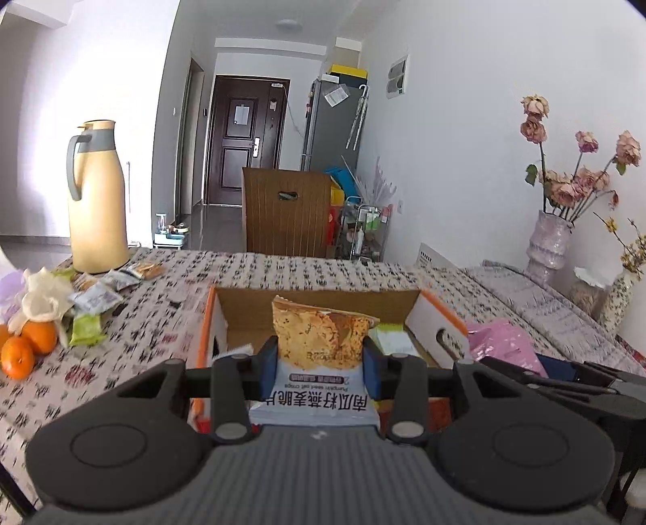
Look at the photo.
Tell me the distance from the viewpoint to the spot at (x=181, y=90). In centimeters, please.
Close to 266.1 cm.
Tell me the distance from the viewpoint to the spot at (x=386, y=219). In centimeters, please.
Close to 221.4 cm.
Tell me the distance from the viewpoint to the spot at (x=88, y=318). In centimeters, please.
Close to 33.7 cm.
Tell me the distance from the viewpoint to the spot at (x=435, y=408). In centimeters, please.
Close to 25.9 cm.
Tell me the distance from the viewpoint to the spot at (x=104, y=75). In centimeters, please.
Close to 182.0 cm.
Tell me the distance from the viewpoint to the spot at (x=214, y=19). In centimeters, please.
Close to 270.7 cm.
